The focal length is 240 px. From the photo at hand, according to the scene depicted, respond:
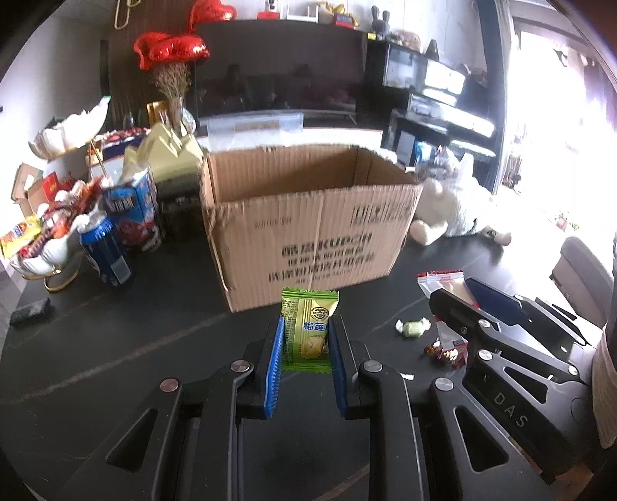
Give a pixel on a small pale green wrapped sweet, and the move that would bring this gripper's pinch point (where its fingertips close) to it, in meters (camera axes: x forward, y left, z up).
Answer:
[413, 328], offset (0.131, -0.132, -0.046)

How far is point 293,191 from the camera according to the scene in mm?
350

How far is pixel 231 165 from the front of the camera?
290 mm

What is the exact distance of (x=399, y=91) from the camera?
1.146m

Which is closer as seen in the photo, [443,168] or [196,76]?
[443,168]

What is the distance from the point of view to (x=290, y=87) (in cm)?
127.9

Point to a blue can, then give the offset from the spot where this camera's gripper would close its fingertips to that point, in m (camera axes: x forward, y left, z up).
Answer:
(104,247), offset (0.108, 0.276, 0.055)

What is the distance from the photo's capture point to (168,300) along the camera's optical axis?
0.283 meters

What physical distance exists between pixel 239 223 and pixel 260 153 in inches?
6.01

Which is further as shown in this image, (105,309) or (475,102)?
(475,102)

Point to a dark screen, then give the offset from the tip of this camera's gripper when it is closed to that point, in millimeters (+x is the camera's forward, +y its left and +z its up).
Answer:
[278,69], offset (1035, 179, 1289)

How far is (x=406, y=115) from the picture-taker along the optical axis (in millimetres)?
1274

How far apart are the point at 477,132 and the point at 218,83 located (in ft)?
6.756

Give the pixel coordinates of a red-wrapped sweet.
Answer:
(447, 353)

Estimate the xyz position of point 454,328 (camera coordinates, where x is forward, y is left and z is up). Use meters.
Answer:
(0.117, -0.088, -0.040)

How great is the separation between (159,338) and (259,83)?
5.218ft

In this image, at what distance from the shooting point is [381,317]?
11.26 inches

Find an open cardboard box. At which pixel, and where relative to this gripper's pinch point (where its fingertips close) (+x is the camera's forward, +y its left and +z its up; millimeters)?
[309, 227], offset (92, -4, 67)

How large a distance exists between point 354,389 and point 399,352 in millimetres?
213

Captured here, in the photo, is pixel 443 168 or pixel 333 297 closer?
pixel 333 297

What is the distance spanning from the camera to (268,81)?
3.971 ft

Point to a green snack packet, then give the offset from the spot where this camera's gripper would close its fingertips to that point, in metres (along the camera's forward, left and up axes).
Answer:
(309, 332), offset (-0.014, -0.002, -0.001)

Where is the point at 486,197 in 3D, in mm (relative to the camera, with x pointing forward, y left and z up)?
(420, -422, 149)
